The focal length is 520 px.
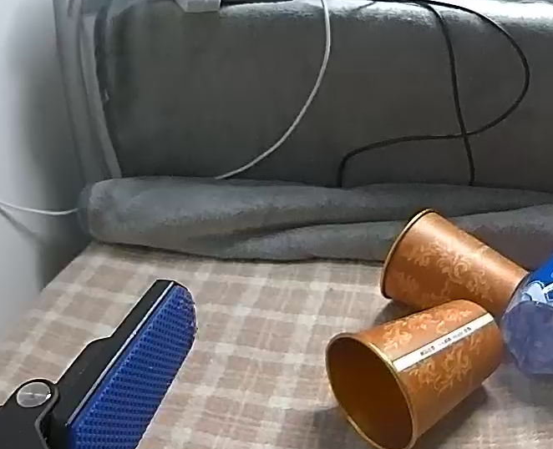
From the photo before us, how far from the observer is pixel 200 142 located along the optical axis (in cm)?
45.5

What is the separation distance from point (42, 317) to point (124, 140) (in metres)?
0.19

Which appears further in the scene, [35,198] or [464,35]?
[35,198]

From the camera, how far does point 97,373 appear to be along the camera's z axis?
0.286 ft

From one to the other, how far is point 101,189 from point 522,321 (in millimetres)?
352

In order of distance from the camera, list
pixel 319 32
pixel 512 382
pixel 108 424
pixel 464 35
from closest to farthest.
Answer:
pixel 108 424 < pixel 512 382 < pixel 464 35 < pixel 319 32

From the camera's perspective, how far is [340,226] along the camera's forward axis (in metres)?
0.41

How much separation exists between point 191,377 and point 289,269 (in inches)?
5.07

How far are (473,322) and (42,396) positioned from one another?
0.791 feet

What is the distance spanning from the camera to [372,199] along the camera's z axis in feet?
1.34

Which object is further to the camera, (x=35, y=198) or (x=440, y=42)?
(x=35, y=198)

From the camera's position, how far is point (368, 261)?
41.0 centimetres

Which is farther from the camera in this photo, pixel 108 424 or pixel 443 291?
pixel 443 291

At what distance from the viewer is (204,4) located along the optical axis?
0.38 meters

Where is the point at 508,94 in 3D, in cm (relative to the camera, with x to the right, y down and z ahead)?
(17.4, -9.7, 35.2)

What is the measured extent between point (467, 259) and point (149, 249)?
270 mm

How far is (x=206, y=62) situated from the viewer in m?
0.41

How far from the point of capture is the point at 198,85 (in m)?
0.43

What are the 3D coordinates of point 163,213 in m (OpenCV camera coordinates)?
(-0.095, -0.007, 0.426)

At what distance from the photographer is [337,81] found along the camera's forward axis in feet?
1.28

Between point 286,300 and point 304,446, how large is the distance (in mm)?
130

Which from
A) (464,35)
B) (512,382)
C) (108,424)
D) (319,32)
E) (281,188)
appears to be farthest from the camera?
(281,188)

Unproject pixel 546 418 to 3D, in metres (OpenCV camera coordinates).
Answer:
(0.149, 0.122, 0.260)
